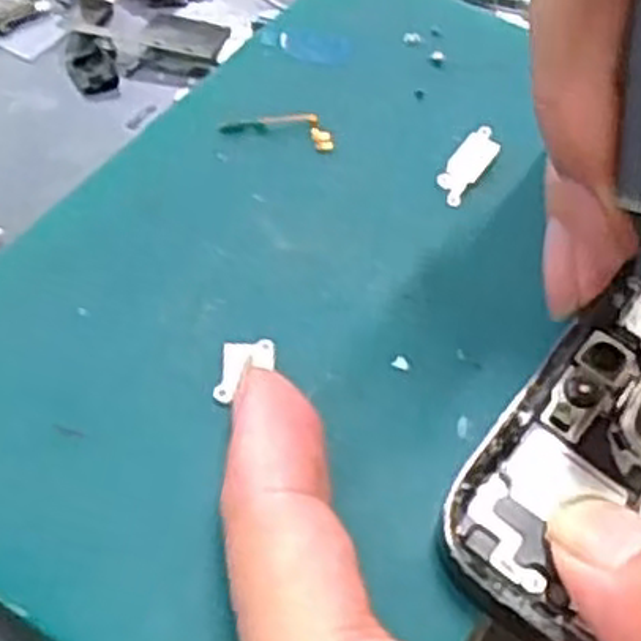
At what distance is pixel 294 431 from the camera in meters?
0.160

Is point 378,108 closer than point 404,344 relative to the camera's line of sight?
No

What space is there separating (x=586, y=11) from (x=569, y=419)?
0.215 feet

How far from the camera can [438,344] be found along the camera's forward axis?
18.7cm

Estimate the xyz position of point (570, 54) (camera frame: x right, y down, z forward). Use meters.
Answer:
(0.038, -0.040, 0.153)

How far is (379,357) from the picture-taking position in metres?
0.186

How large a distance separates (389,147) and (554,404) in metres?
0.072

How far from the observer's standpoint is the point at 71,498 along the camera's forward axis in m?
0.170

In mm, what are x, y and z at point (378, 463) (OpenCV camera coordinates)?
(10, 23, 174)

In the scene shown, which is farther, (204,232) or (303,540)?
(204,232)

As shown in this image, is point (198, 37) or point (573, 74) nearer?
point (573, 74)

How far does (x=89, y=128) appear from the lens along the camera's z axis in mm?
241

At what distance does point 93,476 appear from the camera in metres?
0.172

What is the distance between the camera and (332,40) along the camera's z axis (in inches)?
9.20

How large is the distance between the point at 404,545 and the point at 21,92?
14.7 centimetres

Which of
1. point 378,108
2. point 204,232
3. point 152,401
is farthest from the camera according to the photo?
point 378,108

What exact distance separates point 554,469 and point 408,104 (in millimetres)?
94

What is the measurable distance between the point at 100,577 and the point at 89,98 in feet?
0.413

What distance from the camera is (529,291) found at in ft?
0.640

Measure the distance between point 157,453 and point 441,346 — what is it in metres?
0.052

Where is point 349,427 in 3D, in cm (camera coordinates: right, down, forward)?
(0.5, 1.8, 17.8)

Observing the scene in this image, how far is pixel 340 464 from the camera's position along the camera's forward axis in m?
0.173

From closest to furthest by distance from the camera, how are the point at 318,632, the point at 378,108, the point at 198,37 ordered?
the point at 318,632
the point at 378,108
the point at 198,37
